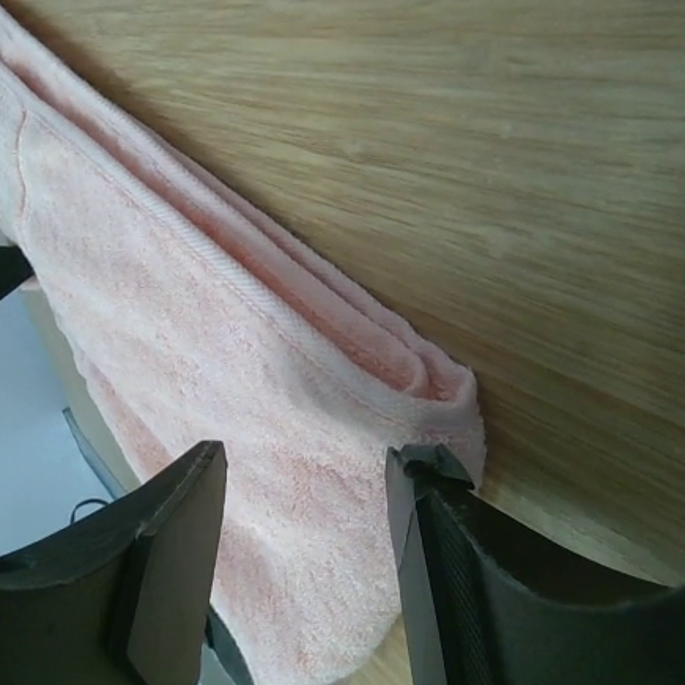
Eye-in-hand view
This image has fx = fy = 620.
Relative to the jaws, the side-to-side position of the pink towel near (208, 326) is 1.2 inches to the left.
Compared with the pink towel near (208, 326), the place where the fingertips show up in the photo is lower.
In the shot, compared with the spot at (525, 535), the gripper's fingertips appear higher.
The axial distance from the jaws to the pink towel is 1.9 inches.
